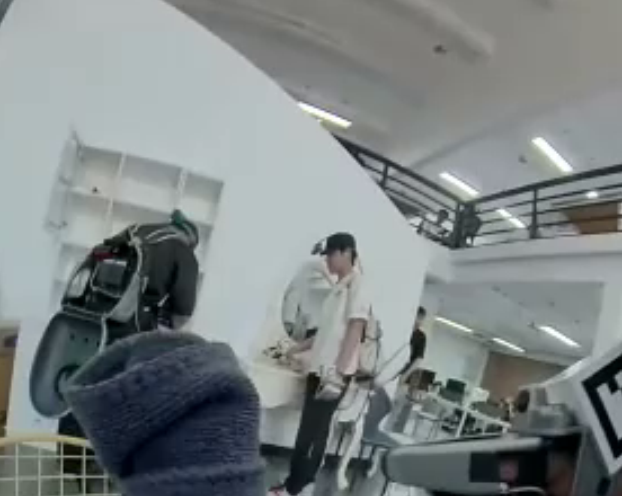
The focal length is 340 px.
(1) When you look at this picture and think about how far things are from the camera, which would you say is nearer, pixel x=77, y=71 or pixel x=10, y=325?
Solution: pixel x=10, y=325
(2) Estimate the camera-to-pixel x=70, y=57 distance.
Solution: 2.25m
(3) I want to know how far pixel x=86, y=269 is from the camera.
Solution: 1.28m
